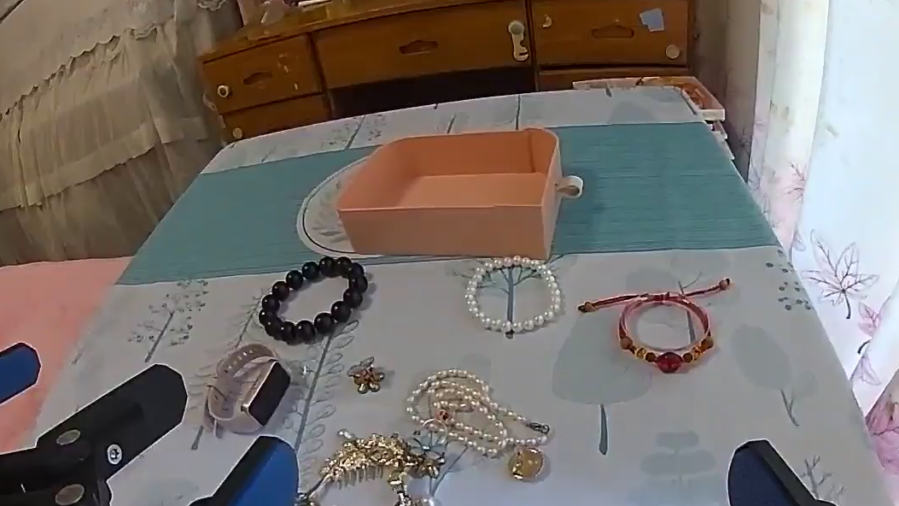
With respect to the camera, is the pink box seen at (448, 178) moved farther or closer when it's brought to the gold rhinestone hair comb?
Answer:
closer
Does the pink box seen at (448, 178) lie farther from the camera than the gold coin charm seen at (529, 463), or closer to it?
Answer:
farther
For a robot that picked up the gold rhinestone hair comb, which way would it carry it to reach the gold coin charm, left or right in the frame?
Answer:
right
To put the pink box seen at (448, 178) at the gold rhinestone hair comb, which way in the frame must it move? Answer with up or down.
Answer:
down
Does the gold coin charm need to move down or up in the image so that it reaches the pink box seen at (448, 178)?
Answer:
up
